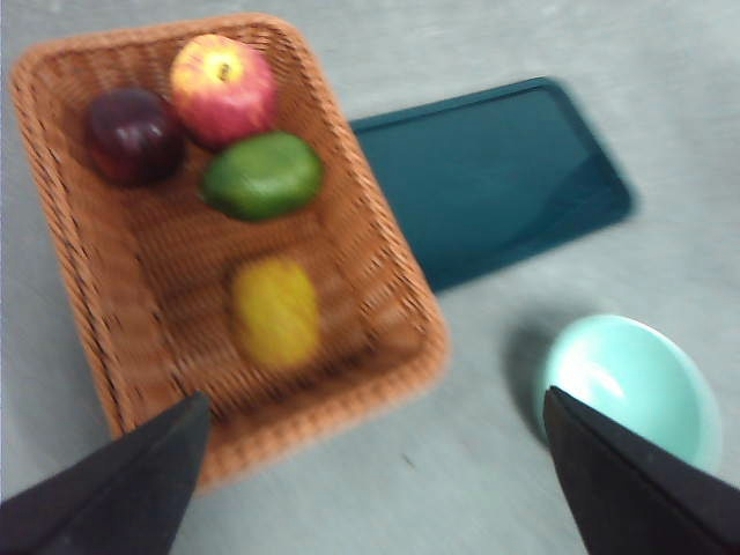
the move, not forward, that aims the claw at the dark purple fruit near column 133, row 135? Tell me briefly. 15.3 centimetres to the left and 3.9 centimetres up.
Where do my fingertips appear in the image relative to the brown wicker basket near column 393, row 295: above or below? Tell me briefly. The fingertips appear below the brown wicker basket near column 393, row 295 in the image.
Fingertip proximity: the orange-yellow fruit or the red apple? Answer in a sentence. The orange-yellow fruit sits closer.
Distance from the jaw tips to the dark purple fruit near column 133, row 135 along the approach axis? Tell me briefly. Around 23.3 centimetres forward.
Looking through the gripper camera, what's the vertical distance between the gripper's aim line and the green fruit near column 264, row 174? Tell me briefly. 1.5 centimetres up in the tool frame.
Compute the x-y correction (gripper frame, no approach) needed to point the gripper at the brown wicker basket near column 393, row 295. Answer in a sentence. Shift 0.9 centimetres to the right and 6.2 centimetres down.
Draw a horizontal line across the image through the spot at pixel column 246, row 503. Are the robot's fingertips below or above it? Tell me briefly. In the image, the robot's fingertips are above the spot at pixel column 246, row 503.
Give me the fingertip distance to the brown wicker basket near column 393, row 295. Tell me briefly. Around 22.7 centimetres, I'd say.
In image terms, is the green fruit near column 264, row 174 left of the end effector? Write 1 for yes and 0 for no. 1
